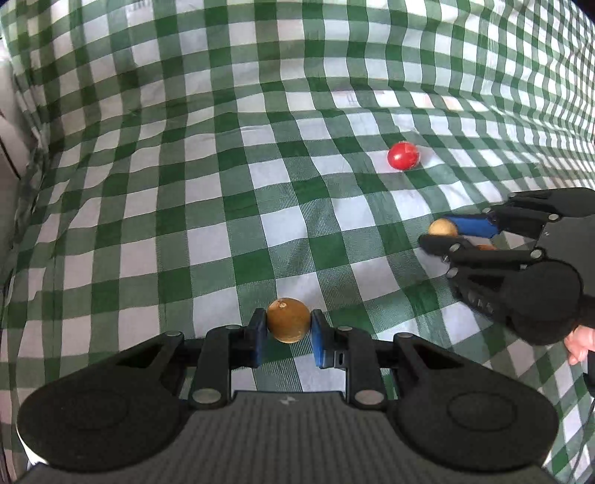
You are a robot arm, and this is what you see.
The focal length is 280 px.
> Given the surface at (314, 89) and the round brown fruit near (288, 320), return the one closer to the camera. Use a full sentence.
Comparing how far the surface at (314, 89) and the round brown fruit near (288, 320) are from the camera, the nearer is the round brown fruit near (288, 320).
> Where in the image do you see a green-and-white checked cloth, and how far from the camera (in cm)?
(223, 186), 23.5 centimeters
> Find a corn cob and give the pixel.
I can't answer that: there isn't a corn cob in the photo.
> distance from the surface at (105, 297) to the surface at (179, 365)? Use cm. Use a full sentence.
Measured in 3D, the distance from the surface at (105, 297) to the surface at (179, 365) is 14.3 centimeters.
> camera to the surface at (225, 250) distance pls
Use cm. Use a full sentence.
The range from the camera to the surface at (225, 250) is 20.5 centimeters.
